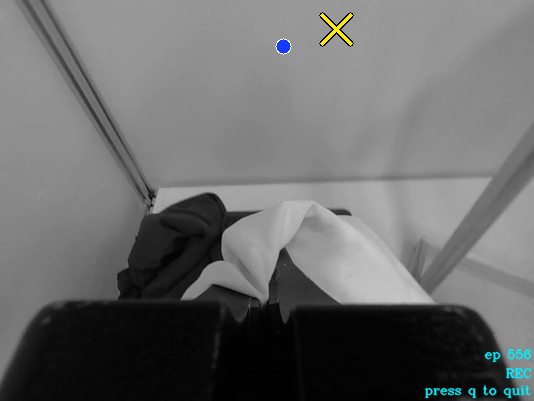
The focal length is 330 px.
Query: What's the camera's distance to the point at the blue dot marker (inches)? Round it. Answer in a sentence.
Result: The distance from the camera to the point at the blue dot marker is 21 in.
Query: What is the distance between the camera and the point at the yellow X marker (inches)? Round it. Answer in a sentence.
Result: From where the picture was taken, the point at the yellow X marker is about 20 in away.
